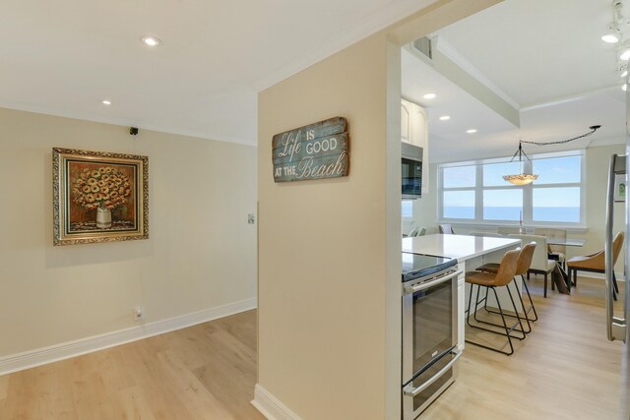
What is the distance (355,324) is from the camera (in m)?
1.54

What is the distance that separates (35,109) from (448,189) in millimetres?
7395

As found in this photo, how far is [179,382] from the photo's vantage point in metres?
2.42

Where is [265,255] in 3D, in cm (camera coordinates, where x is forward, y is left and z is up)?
(213, 34, -31)

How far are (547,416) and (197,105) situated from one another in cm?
345

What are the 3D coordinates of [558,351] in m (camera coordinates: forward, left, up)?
(2.79, -2.22, -1.29)

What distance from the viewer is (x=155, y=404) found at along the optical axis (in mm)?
2139

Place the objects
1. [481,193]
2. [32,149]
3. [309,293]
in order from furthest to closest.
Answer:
[481,193] → [32,149] → [309,293]

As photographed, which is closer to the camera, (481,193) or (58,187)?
(58,187)

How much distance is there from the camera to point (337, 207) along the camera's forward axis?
1.63 meters

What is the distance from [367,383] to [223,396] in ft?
4.27

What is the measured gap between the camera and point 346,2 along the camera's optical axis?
4.29 ft

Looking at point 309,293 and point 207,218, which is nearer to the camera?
point 309,293

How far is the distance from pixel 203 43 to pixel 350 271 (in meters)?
1.45

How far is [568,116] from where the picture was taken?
3680 millimetres

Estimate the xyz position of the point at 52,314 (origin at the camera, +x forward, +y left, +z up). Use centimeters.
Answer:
(277, 237, -94)

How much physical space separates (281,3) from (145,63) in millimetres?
1066

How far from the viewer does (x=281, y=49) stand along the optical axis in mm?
1711

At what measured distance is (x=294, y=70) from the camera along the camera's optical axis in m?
1.86

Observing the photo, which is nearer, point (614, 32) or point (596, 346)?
point (614, 32)

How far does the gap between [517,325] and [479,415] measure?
1788 millimetres

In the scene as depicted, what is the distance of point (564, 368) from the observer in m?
2.51

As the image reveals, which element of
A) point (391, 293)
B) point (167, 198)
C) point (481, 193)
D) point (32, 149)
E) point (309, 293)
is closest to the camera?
point (391, 293)
